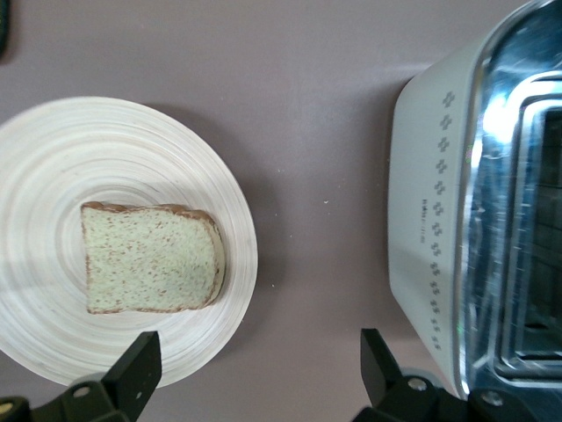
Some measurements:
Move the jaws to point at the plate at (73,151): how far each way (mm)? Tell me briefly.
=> About 202 mm to the left and 100 mm up.
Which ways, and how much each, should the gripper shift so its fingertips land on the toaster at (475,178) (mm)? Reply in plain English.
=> 110 mm to the right, 76 mm up and 18 mm forward in the hand's frame.
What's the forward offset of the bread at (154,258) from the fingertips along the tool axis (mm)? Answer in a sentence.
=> I'd say 185 mm.
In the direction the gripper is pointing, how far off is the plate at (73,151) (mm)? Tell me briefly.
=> Roughly 195 mm.
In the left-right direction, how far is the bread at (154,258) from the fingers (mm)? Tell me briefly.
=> 119 mm to the left, approximately.
